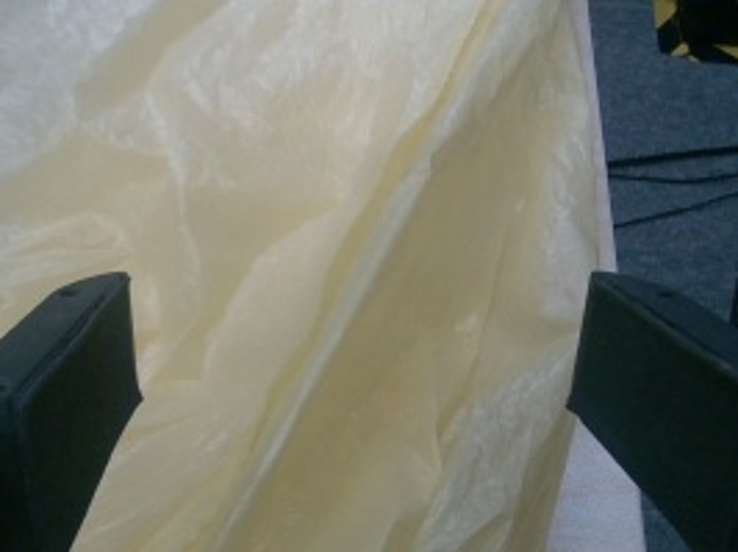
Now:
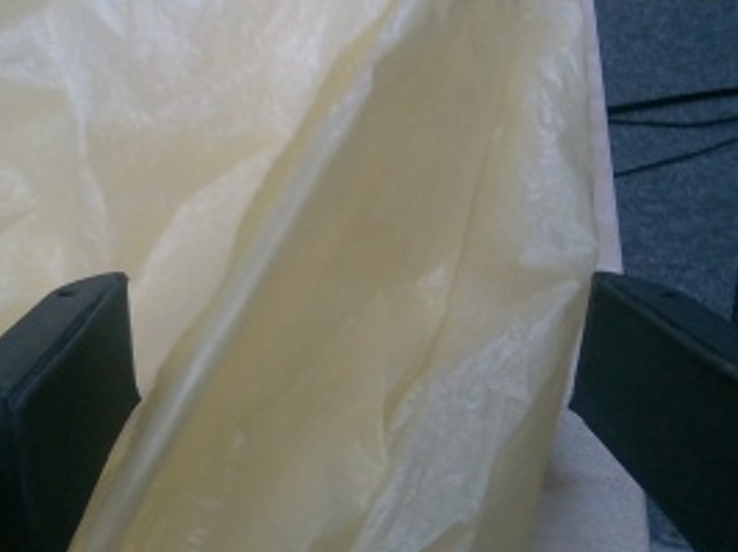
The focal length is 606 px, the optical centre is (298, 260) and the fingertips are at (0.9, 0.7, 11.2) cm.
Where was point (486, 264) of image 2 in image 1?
[512, 314]
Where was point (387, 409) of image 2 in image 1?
[438, 426]
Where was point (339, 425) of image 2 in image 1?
[400, 438]
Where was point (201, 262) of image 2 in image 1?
[275, 304]
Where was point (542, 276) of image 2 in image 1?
[559, 325]
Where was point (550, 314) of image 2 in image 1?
[563, 354]
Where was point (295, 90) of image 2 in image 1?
[351, 162]
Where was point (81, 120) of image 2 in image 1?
[181, 184]
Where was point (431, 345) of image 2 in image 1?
[468, 377]
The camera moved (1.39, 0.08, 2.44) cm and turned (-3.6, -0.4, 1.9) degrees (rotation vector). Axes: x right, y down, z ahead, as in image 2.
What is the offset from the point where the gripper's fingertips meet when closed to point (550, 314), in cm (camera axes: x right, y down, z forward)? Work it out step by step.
Same point in image 1: (563, 354)
Lens distortion: small
Corrected for the turn = (563, 354) rotated by (3.6, 0.4, -1.9) degrees = (568, 307)
Shift in x = 568 − 550 = 18 px
Pixels from centre = 568 − 298 = 270 px
Depth = (focal length × move right − pixels from centre × move ahead) / shift = (606 × 1.39 − 270 × 2.44) / 18 = (842.34 − 658.8) / 18 = 183.54 / 18 = 10.2 cm
Right of the camera = (x − centre x) × depth / focal length = (550 − 298) × 10.2 / 606 = 4.2 cm
Down from the camera = (y − centre y) × depth / focal length = (314 − 260) × 10.2 / 606 = 0.9 cm
Offset = (right, down, depth) − fingertips = (4.2, 0.9, 10.2) − (0.9, 0.7, 11.2) = (3.3, 0.2, -1.0) cm
Between the fingers? maybe
